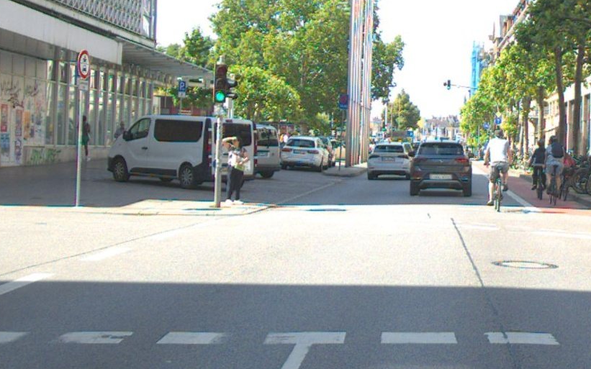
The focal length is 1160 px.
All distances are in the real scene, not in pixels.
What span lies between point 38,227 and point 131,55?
28.3 metres

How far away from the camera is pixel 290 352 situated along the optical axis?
8.80 m

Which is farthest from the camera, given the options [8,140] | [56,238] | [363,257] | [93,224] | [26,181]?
[8,140]

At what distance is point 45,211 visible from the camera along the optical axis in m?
24.2

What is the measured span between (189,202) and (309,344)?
63.3ft

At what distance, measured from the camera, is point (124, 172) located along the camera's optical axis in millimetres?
34819

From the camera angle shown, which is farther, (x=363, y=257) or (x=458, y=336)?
(x=363, y=257)

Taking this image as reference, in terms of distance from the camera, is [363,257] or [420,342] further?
[363,257]

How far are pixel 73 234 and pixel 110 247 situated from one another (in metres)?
2.08

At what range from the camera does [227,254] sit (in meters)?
15.5

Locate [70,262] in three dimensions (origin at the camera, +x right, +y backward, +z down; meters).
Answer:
(-2.70, -14.68, 0.91)

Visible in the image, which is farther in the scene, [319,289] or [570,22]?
[570,22]

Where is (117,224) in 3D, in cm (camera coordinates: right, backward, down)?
(-312, -2129, 66)

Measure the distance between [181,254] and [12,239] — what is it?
10.5 ft

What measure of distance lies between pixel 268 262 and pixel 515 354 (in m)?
6.44

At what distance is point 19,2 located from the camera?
104 ft

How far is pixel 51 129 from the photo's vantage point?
43744 mm

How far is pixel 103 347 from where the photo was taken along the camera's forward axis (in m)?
8.99

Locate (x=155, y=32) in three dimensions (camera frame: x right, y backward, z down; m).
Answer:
(-6.30, -53.89, -6.61)

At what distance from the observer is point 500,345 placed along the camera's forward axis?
8.75 meters

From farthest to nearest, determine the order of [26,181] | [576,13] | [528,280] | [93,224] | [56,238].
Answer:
[576,13]
[26,181]
[93,224]
[56,238]
[528,280]

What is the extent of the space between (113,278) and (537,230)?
955 cm

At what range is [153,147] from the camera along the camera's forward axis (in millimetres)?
33779
